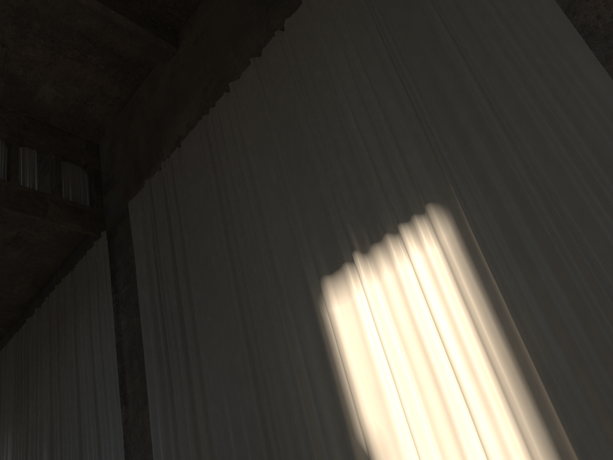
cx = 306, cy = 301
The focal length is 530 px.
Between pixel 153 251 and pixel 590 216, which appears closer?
pixel 590 216

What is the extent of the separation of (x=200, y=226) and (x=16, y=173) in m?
4.87

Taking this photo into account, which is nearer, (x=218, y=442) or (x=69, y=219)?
(x=218, y=442)

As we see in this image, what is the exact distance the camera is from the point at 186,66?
10371mm

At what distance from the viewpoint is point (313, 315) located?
21.2 feet

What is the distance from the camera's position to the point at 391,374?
5.48 meters

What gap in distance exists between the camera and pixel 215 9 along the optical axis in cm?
996

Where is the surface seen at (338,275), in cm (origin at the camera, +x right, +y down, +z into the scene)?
(39, -31, 634)

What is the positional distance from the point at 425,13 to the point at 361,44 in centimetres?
95

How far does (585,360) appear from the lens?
425 centimetres

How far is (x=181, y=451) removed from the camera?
7848 mm

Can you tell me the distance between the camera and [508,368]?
470cm

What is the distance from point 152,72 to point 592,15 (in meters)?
9.16

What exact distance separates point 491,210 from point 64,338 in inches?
389

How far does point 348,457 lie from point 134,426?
16.4 ft

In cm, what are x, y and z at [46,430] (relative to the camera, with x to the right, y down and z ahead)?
(-567, 282, 1149)

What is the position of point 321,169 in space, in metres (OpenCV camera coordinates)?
(0.20, -1.72, 6.91)

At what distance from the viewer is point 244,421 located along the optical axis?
7.03 m

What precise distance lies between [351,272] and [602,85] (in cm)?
304

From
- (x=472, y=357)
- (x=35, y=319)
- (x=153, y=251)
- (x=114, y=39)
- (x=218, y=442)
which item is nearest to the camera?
(x=472, y=357)

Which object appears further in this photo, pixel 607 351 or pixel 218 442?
pixel 218 442

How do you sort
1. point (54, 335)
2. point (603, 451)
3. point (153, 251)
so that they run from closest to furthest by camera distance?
point (603, 451), point (153, 251), point (54, 335)

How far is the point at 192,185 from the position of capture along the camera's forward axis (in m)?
9.06
